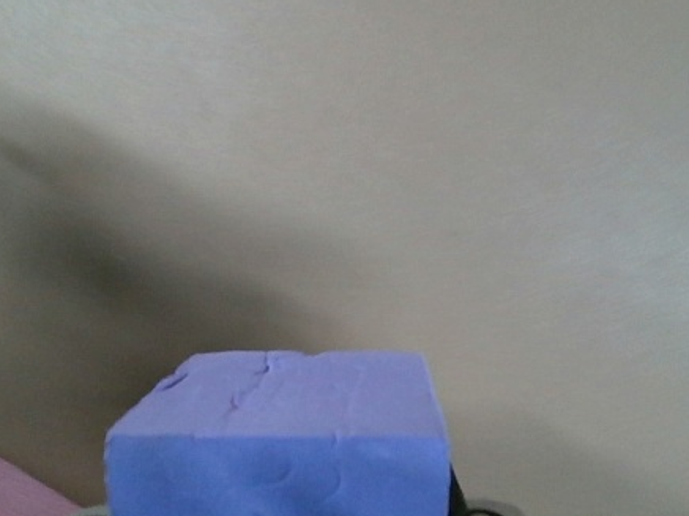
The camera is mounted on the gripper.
(1) Order point x=292, y=354 and point x=353, y=106 by distance to the camera: which is closest?
Solution: point x=292, y=354
(2) How far is point x=524, y=141 from me, looking through this camera, in centimeters? Just the number.
Solution: 25.2
(3) Measure how far point x=331, y=11 and point x=524, y=141 are from each other. (in centimeters) Just the number.
Solution: 10.0
